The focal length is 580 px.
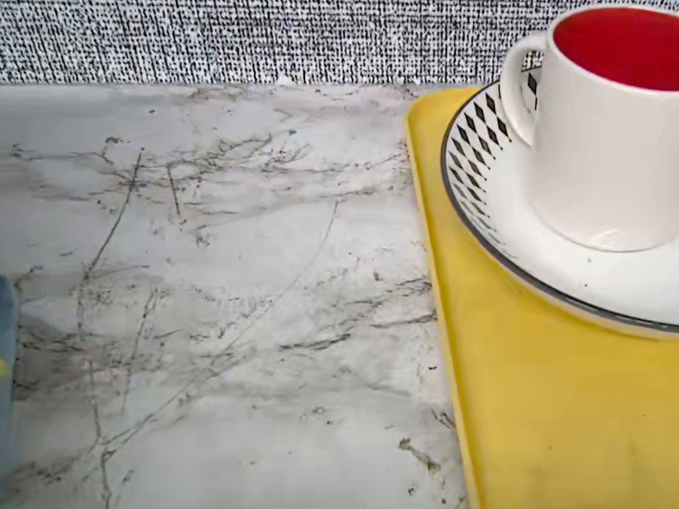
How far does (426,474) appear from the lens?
204mm

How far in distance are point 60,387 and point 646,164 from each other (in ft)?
0.829

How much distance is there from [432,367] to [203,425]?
9.1 cm

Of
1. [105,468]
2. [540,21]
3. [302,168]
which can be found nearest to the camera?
[105,468]

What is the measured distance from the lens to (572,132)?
0.240 m

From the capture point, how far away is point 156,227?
13.06 inches

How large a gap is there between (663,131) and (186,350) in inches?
8.44

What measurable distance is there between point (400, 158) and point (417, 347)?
0.474 ft

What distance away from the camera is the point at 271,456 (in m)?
0.219

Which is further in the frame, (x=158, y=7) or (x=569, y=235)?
(x=158, y=7)

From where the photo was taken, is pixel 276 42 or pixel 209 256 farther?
pixel 276 42

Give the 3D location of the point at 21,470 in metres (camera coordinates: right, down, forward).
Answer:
(-0.108, 0.073, 0.230)

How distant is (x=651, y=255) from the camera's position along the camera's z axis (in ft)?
0.851

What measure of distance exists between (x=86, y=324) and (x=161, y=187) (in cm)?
10.0

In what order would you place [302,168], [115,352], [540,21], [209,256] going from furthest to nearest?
[540,21] → [302,168] → [209,256] → [115,352]

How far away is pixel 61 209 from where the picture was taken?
35.2 cm

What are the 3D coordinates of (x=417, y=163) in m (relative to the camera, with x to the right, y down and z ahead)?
(0.048, -0.049, 0.343)

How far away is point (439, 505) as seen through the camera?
0.641ft

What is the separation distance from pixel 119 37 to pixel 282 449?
32.6 cm

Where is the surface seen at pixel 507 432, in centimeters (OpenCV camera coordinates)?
(6.4, 6.4, 20.9)

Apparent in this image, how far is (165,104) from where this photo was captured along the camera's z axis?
1.394 feet

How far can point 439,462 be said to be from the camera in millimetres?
207
